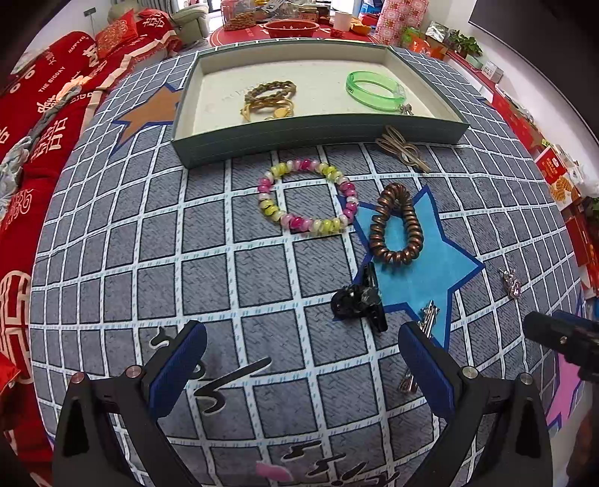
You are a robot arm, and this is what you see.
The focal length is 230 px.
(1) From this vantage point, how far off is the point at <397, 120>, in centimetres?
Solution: 16.2
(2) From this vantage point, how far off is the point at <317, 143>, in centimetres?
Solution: 18.1
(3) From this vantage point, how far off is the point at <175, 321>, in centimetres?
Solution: 13.0
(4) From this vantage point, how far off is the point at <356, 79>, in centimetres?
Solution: 21.9
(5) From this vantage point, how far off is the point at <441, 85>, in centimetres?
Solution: 26.5
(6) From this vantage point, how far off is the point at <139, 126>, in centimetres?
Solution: 19.7
